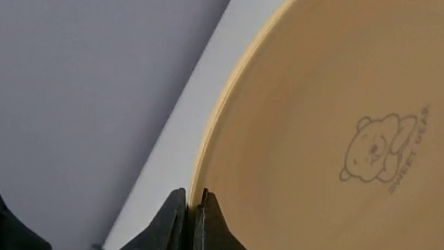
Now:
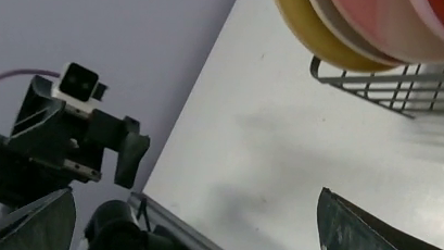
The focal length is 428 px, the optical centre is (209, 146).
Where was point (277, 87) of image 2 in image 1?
hidden
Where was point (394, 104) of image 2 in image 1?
out of view
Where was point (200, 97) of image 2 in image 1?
[158, 164]
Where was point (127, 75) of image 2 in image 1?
[83, 132]
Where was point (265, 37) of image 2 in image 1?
hidden
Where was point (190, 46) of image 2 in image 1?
[151, 99]
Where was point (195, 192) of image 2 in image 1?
out of view
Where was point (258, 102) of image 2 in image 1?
hidden
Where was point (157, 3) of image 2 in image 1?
[119, 57]
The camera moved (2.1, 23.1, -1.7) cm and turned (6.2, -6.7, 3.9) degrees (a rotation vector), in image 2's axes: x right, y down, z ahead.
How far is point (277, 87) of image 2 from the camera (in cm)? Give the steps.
In image 1: hidden, so can't triangulate
Depth by eye ~ 63.6 cm
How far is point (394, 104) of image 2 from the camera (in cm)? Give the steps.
In image 1: out of view, so can't triangulate
Depth by eye ~ 43.7 cm
